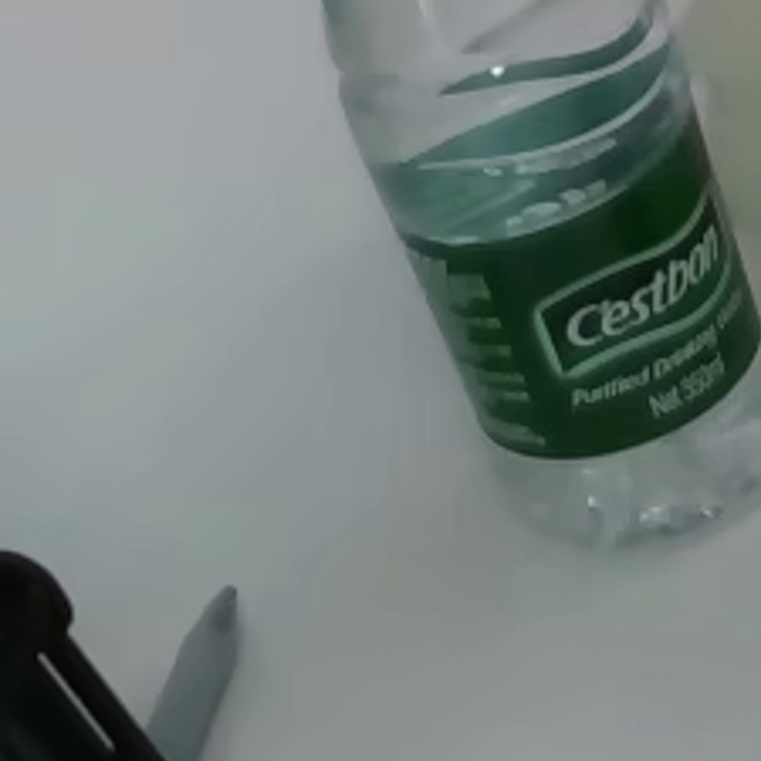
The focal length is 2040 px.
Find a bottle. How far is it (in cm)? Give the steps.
Pixel: (556, 221)
Endpoints: (374, 181), (688, 77)
Size in pixels = √((688 - 374)² + (181 - 77)²) = 331 px
Physical size ≈ 5.8 cm
Distance = focal length × physical size / size in pixels = 2040 × 5.8 / 331 = 35.7 cm
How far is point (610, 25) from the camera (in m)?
0.350
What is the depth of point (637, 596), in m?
0.407
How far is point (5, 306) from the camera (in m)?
0.613
